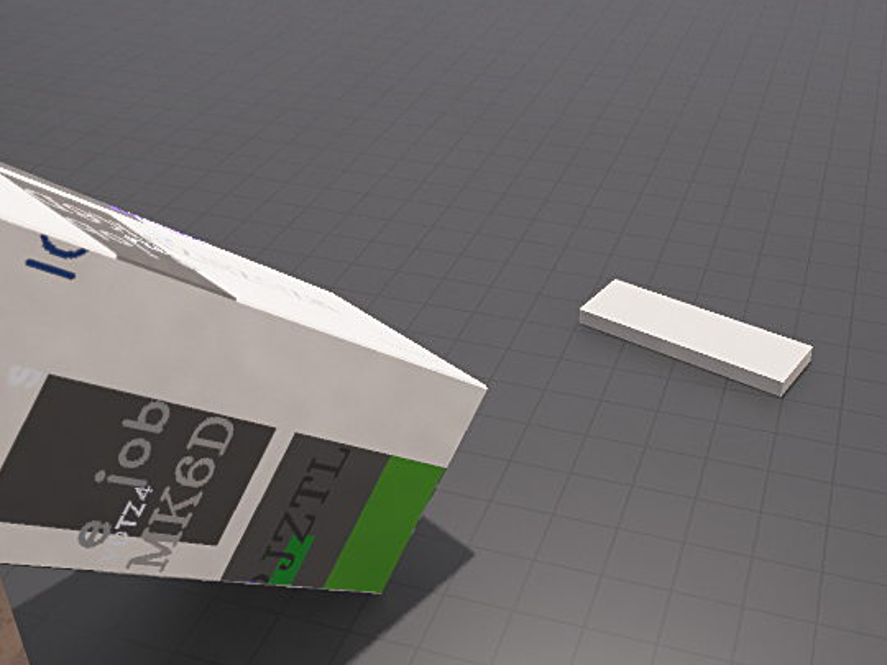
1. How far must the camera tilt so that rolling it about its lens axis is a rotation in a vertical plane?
34 deg
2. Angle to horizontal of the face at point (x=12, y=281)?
90 deg
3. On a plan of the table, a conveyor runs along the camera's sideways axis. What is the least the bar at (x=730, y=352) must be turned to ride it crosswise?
51 deg
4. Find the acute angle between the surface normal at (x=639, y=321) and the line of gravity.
2 deg
